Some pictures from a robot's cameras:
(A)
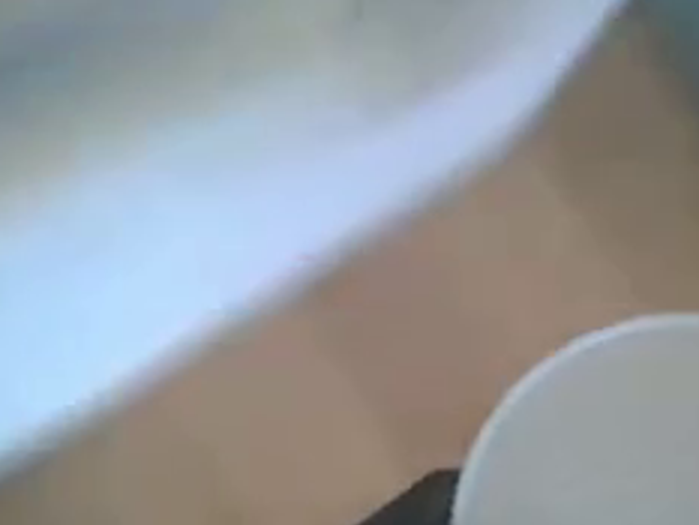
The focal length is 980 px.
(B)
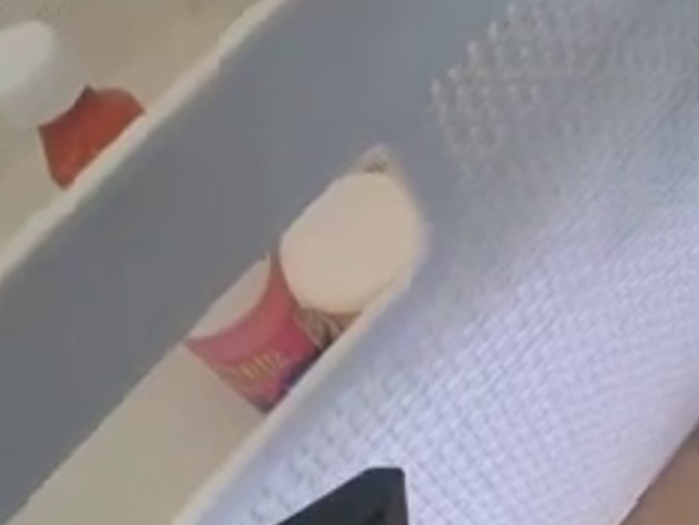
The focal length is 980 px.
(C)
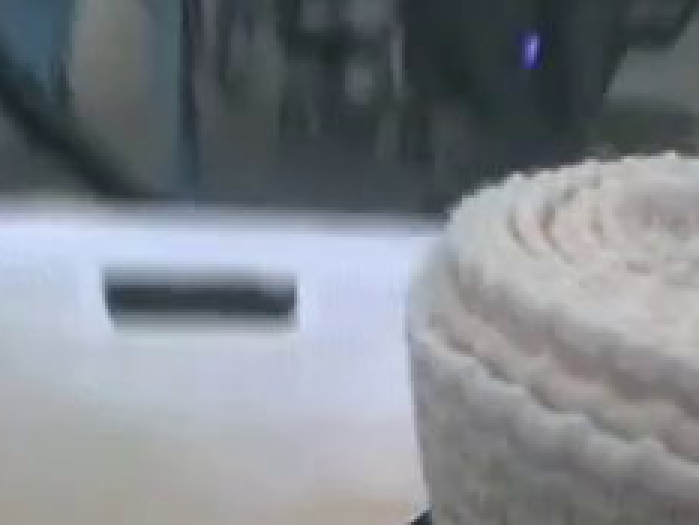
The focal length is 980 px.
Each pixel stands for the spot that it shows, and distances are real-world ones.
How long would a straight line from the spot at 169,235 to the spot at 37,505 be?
About 0.169 m.

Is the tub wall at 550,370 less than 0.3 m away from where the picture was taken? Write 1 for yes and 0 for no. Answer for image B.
1

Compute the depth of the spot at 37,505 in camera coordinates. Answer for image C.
Around 0.518 m.

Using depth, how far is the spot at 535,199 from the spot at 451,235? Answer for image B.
~0.020 m

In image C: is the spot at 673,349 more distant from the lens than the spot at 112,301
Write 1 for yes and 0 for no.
0

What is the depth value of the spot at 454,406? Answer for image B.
Looks like 0.175 m.

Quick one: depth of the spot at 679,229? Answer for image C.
Roughly 0.069 m.

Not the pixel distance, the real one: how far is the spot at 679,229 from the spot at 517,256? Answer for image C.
Roughly 0.013 m in a straight line.

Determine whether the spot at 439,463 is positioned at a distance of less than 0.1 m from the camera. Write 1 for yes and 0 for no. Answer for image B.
0

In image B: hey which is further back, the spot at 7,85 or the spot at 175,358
The spot at 175,358, by depth.

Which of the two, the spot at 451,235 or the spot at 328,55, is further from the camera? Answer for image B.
I think the spot at 451,235.

